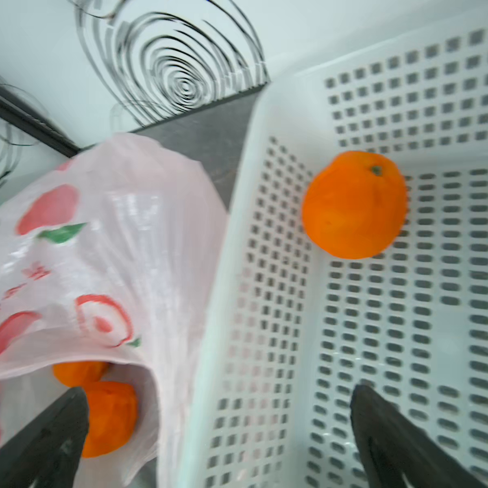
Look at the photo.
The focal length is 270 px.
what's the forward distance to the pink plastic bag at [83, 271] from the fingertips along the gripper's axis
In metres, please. around 0.122 meters
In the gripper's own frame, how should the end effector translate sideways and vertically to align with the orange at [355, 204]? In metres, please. 0.090 meters right, 0.027 meters up
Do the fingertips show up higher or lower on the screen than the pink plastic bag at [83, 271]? lower
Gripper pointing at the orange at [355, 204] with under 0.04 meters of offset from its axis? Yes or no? no
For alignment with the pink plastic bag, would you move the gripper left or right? left
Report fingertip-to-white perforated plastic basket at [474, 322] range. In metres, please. around 0.197 meters
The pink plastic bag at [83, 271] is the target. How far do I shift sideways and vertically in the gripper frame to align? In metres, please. 0.111 meters left, 0.029 meters down
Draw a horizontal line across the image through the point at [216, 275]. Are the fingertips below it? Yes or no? yes
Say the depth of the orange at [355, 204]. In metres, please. around 0.186 meters
